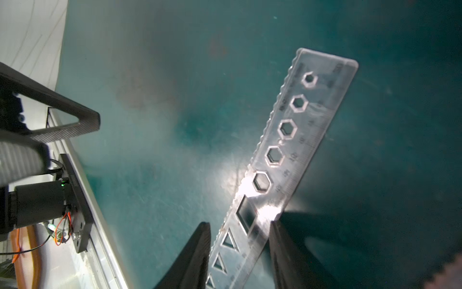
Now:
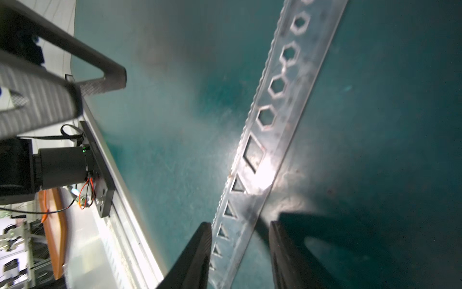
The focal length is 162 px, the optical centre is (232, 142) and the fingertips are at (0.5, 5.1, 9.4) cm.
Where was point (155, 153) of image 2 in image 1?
[131, 186]
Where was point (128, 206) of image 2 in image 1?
[105, 239]
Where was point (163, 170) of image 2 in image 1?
[137, 203]
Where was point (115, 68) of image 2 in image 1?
[89, 114]
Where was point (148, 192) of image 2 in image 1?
[124, 224]
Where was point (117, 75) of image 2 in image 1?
[91, 119]
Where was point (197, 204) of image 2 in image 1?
[166, 233]
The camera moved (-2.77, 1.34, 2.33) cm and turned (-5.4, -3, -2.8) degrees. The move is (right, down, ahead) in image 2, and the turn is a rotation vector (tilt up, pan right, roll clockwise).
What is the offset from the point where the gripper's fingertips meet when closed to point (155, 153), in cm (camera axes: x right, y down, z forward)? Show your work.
Same point in image 1: (131, 186)
Lens distortion: small, but non-square pixels can throw off triangulation
Depth ≈ 18.2 cm
Right of the camera = (x - centre x) · depth / focal length = (155 - 232) · 18.2 / 162 = -8.7 cm
Down from the camera = (y - centre y) · depth / focal length = (153 - 142) · 18.2 / 162 = 1.2 cm
From the fingertips = (right, down, depth) - fingertips = (-8.7, 1.2, 18.2) - (0.5, 5.1, 9.4) = (-9.2, -3.9, 8.8) cm
Between the fingers? no
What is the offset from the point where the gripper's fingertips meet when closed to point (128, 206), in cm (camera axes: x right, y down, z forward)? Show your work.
Same point in image 1: (105, 239)
Lens distortion: small
Without the rotation = (105, 239) rotated by (5.4, 3, 2.8) degrees = (120, 211)
Disparity in x = 120 - 128 = -8 px, too small to triangulate
Depth ≈ 22.4 cm
Right of the camera ≈ -14.5 cm
Down from the camera ≈ 8.2 cm
From the fingertips = (right, down, depth) - fingertips = (-14.5, 8.2, 22.4) - (0.5, 5.1, 9.4) = (-15.0, 3.1, 13.0) cm
Between the fingers? no
